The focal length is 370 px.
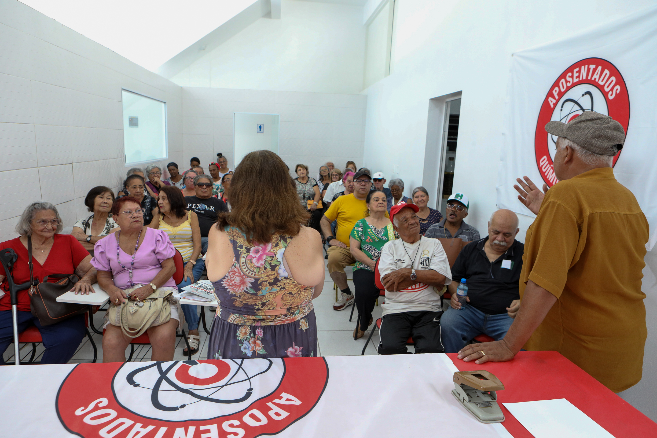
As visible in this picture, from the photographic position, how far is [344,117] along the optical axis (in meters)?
9.98

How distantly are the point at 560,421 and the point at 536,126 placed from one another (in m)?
2.47

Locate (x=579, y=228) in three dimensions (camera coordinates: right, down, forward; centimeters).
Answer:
(87, 3, 129)

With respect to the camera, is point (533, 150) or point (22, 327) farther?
point (533, 150)

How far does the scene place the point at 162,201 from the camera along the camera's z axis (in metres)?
3.49

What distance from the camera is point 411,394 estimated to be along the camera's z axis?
1.14 meters

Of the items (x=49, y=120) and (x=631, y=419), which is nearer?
(x=631, y=419)

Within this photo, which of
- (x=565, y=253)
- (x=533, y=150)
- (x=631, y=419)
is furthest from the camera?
(x=533, y=150)

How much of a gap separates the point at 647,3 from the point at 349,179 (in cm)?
392

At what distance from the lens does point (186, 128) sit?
959cm

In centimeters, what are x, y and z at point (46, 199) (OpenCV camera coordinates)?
(-284, -20, 371)

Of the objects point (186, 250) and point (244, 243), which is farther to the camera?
point (186, 250)

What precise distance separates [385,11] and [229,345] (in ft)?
28.1

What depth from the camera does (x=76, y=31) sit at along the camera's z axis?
171 inches

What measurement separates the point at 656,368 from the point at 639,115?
1371 millimetres

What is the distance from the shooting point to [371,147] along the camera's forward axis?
29.7ft

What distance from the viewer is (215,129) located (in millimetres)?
9727

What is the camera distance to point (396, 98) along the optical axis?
22.9 feet

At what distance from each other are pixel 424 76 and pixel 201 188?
12.0 feet

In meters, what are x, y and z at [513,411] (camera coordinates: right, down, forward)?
(0.54, 0.56, 1.08)

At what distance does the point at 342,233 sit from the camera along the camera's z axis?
14.1 feet

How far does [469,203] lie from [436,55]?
2.32m

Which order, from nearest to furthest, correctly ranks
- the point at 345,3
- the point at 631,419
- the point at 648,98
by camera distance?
the point at 631,419 → the point at 648,98 → the point at 345,3
